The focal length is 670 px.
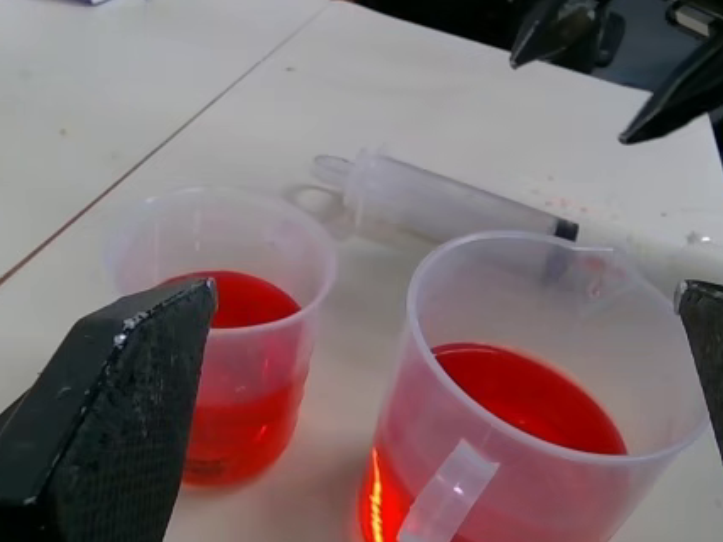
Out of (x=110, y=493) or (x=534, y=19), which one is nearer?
(x=110, y=493)

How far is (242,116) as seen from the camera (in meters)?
0.460

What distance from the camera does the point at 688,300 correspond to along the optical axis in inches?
3.76

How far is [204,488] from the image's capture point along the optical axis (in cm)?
24.7

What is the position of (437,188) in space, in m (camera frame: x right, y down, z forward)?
(0.042, -0.046, 0.373)

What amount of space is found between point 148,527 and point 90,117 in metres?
0.396

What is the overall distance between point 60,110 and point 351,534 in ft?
1.064

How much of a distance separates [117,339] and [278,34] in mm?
557

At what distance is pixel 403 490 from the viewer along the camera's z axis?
0.643ft

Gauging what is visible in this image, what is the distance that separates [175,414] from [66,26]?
52.2cm

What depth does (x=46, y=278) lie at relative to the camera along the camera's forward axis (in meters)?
0.310

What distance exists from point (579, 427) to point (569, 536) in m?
0.057

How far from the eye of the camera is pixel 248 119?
0.457 m

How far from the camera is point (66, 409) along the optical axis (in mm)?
65

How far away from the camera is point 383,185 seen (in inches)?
15.03

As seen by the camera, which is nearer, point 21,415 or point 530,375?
point 21,415

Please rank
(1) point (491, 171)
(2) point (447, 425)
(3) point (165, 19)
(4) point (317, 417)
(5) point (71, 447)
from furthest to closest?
(3) point (165, 19), (1) point (491, 171), (4) point (317, 417), (2) point (447, 425), (5) point (71, 447)

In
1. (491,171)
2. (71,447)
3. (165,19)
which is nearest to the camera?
(71,447)

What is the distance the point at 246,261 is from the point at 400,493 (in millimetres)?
109

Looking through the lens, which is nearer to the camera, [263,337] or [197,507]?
[263,337]

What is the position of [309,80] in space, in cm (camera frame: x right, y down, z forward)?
(-4.1, -15.0, 52.5)

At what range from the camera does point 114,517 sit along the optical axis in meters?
0.068

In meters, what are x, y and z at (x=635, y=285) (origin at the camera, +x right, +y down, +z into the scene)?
(0.091, 0.005, 0.219)
